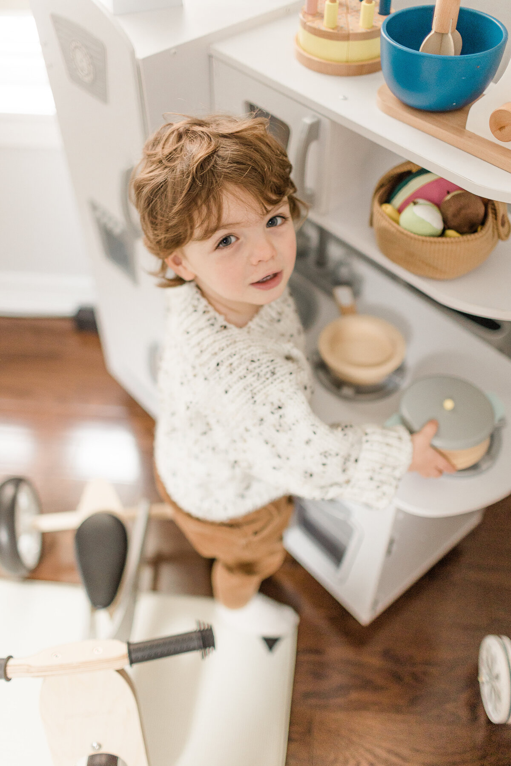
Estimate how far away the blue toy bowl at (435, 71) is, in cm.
80.1
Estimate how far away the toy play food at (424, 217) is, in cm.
90.8
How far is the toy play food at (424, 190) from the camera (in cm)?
94.7
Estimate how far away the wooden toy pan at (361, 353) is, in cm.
122.7
